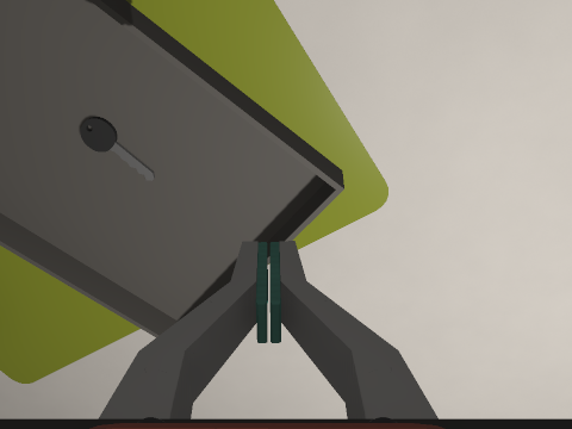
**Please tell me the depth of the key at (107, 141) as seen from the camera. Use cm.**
29.6 centimeters.

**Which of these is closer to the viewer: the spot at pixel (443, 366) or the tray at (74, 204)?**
The tray at (74, 204).

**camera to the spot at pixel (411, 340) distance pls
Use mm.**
376 millimeters.

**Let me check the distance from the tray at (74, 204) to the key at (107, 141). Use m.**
0.060 meters.

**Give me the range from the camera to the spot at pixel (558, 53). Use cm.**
26.4 centimeters.

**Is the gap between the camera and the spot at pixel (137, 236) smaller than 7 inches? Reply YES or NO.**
NO.

